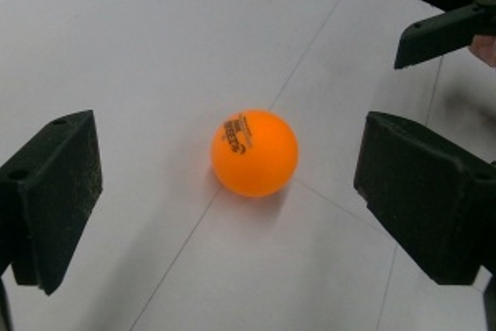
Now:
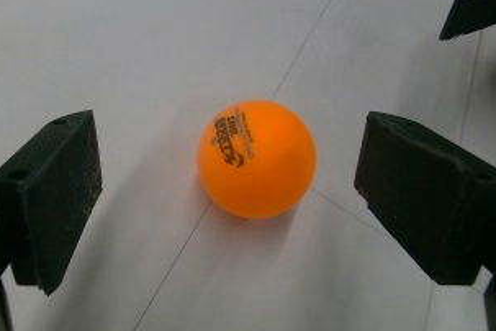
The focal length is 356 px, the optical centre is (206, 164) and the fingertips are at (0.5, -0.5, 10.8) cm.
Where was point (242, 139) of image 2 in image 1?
[244, 134]
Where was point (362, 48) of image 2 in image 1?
[340, 75]
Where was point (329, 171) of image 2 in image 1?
[312, 168]
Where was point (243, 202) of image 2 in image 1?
[245, 181]
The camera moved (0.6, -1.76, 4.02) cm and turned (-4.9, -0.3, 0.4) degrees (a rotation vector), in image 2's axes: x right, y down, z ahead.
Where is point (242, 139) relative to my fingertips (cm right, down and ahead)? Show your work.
Same point in image 1: (244, 134)
Lens distortion: small
Without the rotation = (244, 134) rotated by (4.9, 0.3, -0.4) degrees = (246, 103)
Parallax in y = 103 − 139 = -36 px
Pixels from centre = 103 − 164 = -61 px
Depth = (focal length × move down − pixels from centre × move ahead) / parallax = (356 × (-1.76) − (-61) × 4.02) / (-36) = (-626.56 − (-245.22)) / (-36) = -381.34 / (-36) = 10.6 cm
Right of the camera = (x − centre x) × depth / focal length = (242 − 206) × 10.6 / 356 = 1.1 cm
Down from the camera = (y − centre y) × depth / focal length = (139 − 164) × 10.6 / 356 = -0.7 cm
Offset = (right, down, depth) − fingertips = (1.1, -0.7, 10.6) − (0.5, -0.5, 10.8) = (0.6, -0.2, -0.2) cm
Would the fingertips close on that exact spot? yes
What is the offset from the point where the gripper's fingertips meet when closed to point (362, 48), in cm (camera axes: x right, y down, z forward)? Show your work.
Same point in image 1: (340, 75)
Lens distortion: small
Without the rotation = (340, 75) rotated by (4.9, 0.3, -0.4) degrees = (345, 41)
Parallax in x = 345 − 362 = -17 px
Pixels from centre = 345 − 206 = 139 px
Depth = (focal length × move right − pixels from centre × move ahead) / parallax = (356 × 0.6 − 139 × 4.02) / (-17) = (213.6 − 558.78) / (-17) = -345.18 / (-17) = 20.3 cm
Right of the camera = (x − centre x) × depth / focal length = (362 − 206) × 20.3 / 356 = 8.9 cm
Down from the camera = (y − centre y) × depth / focal length = (48 − 164) × 20.3 / 356 = -6.6 cm
Offset = (right, down, depth) − fingertips = (8.9, -6.6, 20.3) − (0.5, -0.5, 10.8) = (8.4, -6.1, 9.5) cm
Would the fingertips close on that exact spot? no
